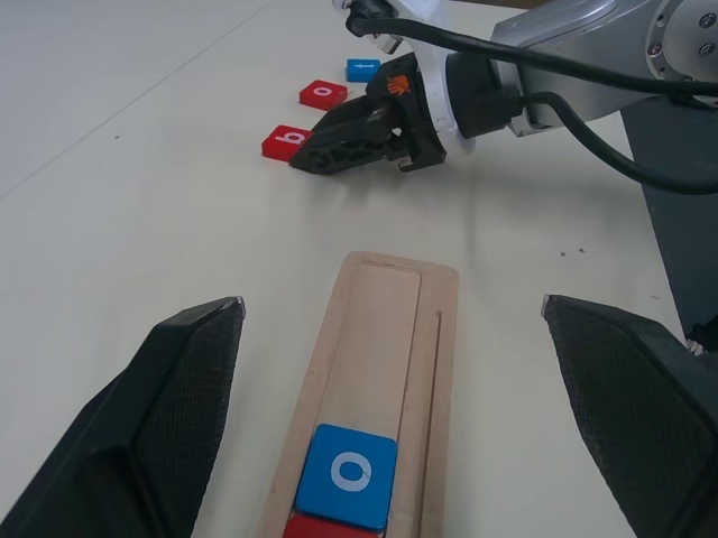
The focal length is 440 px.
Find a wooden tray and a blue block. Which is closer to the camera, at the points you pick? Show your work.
Wooden tray: at (377, 378), depth ≈ 20.1 cm
Blue block: at (348, 476), depth ≈ 16.1 cm
Depths: 16.1 < 20.1
Closer to the camera: blue block
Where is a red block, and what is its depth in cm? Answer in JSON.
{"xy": [322, 94], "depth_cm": 35.5}
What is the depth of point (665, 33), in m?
0.20
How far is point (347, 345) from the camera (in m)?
0.21
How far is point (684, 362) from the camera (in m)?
0.07
